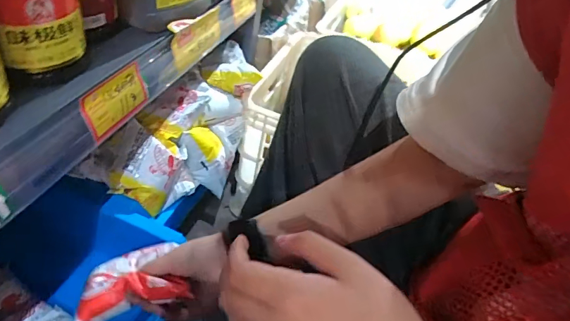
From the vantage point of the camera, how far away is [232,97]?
68.7 centimetres

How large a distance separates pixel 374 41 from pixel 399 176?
770mm

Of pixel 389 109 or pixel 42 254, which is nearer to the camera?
pixel 389 109

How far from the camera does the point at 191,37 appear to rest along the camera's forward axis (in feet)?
1.790

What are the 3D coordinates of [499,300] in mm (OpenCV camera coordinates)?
(155, 102, 320)

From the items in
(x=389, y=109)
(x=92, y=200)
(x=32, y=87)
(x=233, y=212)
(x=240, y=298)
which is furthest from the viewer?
(x=233, y=212)

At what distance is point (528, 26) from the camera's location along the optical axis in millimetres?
254

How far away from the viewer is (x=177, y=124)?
59.5 cm

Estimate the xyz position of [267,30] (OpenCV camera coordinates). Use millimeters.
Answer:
(-42, -291, 888)

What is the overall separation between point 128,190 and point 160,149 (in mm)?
74

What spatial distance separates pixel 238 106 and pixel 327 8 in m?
0.530

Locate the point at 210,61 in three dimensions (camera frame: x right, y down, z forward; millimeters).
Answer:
(-138, -180, 715)

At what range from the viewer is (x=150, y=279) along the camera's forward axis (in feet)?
1.243

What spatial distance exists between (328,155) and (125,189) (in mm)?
284

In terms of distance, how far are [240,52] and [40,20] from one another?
1.524 feet

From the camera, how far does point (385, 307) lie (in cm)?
22.6

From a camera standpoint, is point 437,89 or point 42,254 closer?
point 437,89

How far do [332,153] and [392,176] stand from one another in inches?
4.30

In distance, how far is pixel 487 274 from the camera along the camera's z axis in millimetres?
340

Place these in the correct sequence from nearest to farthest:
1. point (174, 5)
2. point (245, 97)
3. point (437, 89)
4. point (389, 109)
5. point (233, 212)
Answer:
point (437, 89) → point (389, 109) → point (174, 5) → point (245, 97) → point (233, 212)

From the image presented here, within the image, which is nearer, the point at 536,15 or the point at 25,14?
the point at 536,15

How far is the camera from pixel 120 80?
42.3cm

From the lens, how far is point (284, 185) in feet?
1.938
